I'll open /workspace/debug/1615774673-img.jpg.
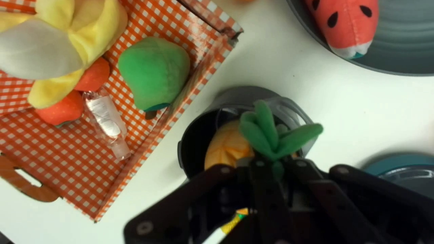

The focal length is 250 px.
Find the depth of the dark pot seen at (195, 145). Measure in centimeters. 25.7 cm, roughly.
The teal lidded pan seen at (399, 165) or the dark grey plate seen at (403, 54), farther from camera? The teal lidded pan lies farther out.
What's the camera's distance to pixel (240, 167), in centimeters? Its depth is about 13.2 cm.
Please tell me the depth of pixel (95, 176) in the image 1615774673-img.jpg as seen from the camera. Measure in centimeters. Depth: 30.7 cm.
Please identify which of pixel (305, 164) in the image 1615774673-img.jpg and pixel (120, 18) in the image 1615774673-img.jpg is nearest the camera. The nearer one is pixel (305, 164) in the image 1615774673-img.jpg.
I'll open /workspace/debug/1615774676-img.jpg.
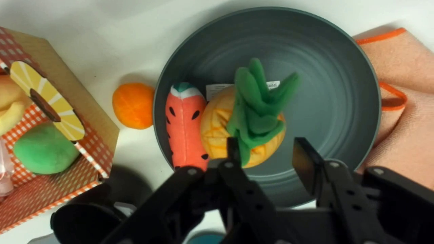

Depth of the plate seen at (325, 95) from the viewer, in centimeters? Estimated at 29.2 cm.
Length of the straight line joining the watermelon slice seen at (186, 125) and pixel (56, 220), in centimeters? Best guess: 21.7 cm.
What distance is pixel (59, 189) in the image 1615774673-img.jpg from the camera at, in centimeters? It's about 27.9 cm away.
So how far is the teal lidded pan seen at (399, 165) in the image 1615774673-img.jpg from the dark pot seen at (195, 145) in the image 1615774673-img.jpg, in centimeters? They're about 21.1 cm apart.
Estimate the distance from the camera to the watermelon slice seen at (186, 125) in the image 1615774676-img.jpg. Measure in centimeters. Depth: 26.6 cm.
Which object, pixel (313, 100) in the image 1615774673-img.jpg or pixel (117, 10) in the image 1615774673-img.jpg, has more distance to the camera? That would be pixel (313, 100) in the image 1615774673-img.jpg.
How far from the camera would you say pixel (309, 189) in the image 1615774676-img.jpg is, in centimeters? Depth: 14.0 cm.
